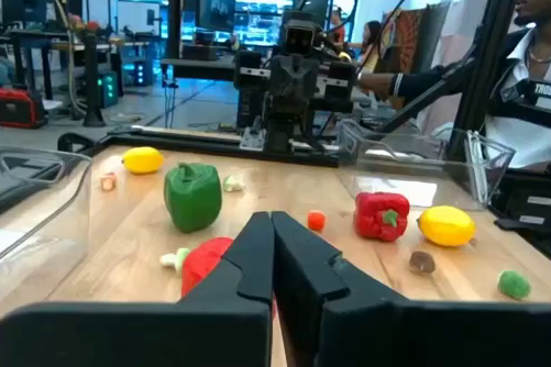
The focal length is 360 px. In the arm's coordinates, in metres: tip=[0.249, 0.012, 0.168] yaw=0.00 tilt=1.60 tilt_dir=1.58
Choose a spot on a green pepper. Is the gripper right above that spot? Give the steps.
Green pepper: at (193, 184)
Going straight down, the gripper lands: below the image
Gap right in the image: about -0.058 m
Gap up in the image: about 0.313 m
Image right, in the arm's axes = (cos(yaw), sin(yaw)) = (cos(0.00), sin(0.00)) = (1.000, 0.000)
Image up, in the arm's axes = (-sin(yaw), cos(yaw)) = (0.000, 1.000)
Move = gap right * image right + gap up * image up = -0.058 * (1.000, 0.000) + 0.313 * (0.000, 1.000) = (-0.058, 0.313) m
Target = tip + move = (0.249, 0.012) + (-0.058, 0.313) = (0.191, 0.325) m
Distance to move = sqrt((-0.058)^2 + 0.313^2) = 0.318 m
Lined up (within 0.02 m)? 0.318 >= 0.02, so no
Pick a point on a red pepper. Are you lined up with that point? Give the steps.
Red pepper: at (381, 207)
Going straight down, the gripper lands: below the image
Gap right in the image: about 0.188 m
Gap up in the image: about 0.333 m
Image right, in the arm's axes = (cos(yaw), sin(yaw)) = (cos(0.00), sin(0.00)) = (1.000, 0.000)
Image up, in the arm's axes = (-sin(yaw), cos(yaw)) = (0.000, 1.000)
Move = gap right * image right + gap up * image up = 0.188 * (1.000, 0.000) + 0.333 * (0.000, 1.000) = (0.188, 0.333) m
Target = tip + move = (0.249, 0.012) + (0.188, 0.333) = (0.437, 0.345) m
Distance to move = sqrt(0.188^2 + 0.333^2) = 0.382 m
Lined up (within 0.02 m)? 0.382 >= 0.02, so no
